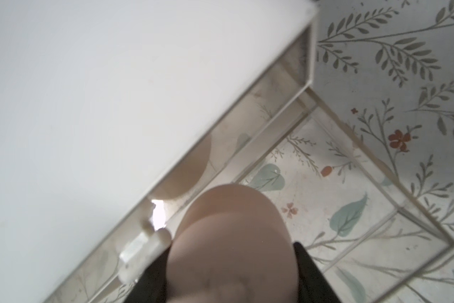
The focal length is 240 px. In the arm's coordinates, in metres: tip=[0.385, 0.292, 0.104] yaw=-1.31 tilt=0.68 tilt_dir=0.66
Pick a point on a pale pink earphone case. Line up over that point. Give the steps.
Pale pink earphone case: at (232, 252)
Where the gripper would land: (236, 255)
Error right in the image ≈ 0.006 m
Error up in the image ≈ 0.010 m
Image right, in the arm's axes = (cos(yaw), sin(yaw)) = (cos(-1.31), sin(-1.31)) = (0.258, -0.966)
Image up, in the arm's axes = (-sin(yaw), cos(yaw)) = (0.966, 0.258)
Move = error right × image right + error up × image up = 0.006 × (0.258, -0.966) + 0.010 × (0.966, 0.258) = (0.011, -0.003) m
New position = tip + move = (0.385, 0.292) + (0.011, -0.003) = (0.396, 0.289) m
Distance to move = √(0.011² + (-0.003)²) = 0.011 m
Lined up to begin with (within 0.02 m)? 0.011 < 0.02, so yes
